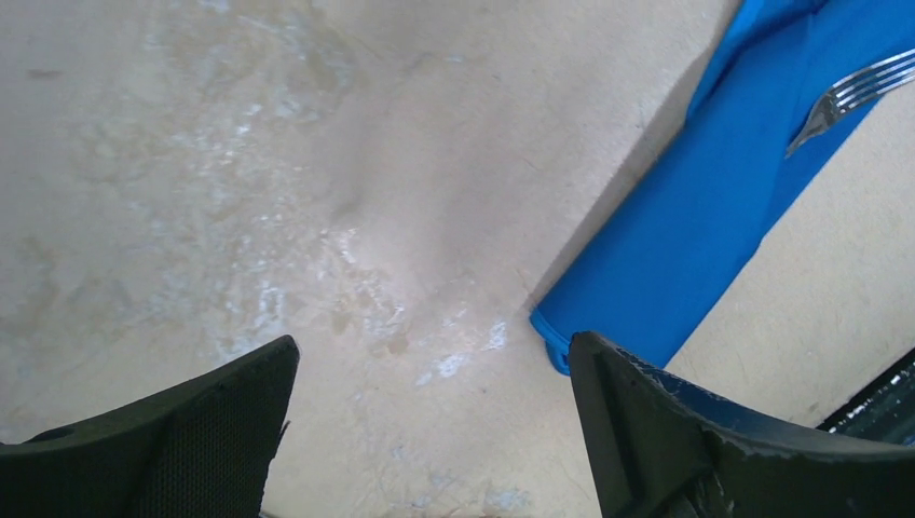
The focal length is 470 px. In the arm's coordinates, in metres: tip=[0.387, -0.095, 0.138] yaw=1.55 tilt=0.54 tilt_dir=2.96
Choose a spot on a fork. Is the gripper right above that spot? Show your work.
Fork: at (887, 75)
Spot straight below the gripper: (429, 243)
Error right in the picture ≈ 0.246 m
Error up in the picture ≈ 0.093 m
Picture right, in the arm's axes = (cos(yaw), sin(yaw)) = (cos(1.55), sin(1.55)) = (0.021, 1.000)
Picture up, in the arm's axes = (-sin(yaw), cos(yaw)) = (-1.000, 0.021)
Move = error right × picture right + error up × picture up = 0.246 × (0.021, 1.000) + 0.093 × (-1.000, 0.021) = (-0.088, 0.248) m
Goal = tip + move = (0.387, -0.095) + (-0.088, 0.248) = (0.299, 0.153) m
Length of the move = √((-0.088)² + 0.248²) = 0.263 m
Lined up (within 0.02 m)? 0.263 ≥ 0.02, so no
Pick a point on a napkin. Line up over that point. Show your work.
Napkin: at (640, 288)
Spot straight below the gripper: (429, 243)
Error right in the picture ≈ 0.120 m
Error up in the picture ≈ -0.024 m
Picture right, in the arm's axes = (cos(yaw), sin(yaw)) = (cos(1.55), sin(1.55)) = (0.021, 1.000)
Picture up, in the arm's axes = (-sin(yaw), cos(yaw)) = (-1.000, 0.021)
Move = error right × picture right + error up × picture up = 0.120 × (0.021, 1.000) + (-0.024) × (-1.000, 0.021) = (0.027, 0.119) m
Goal = tip + move = (0.387, -0.095) + (0.027, 0.119) = (0.414, 0.024) m
Length of the move = √(0.027² + 0.119²) = 0.122 m
Lined up already (within 0.02 m)? 0.122 ≥ 0.02, so no
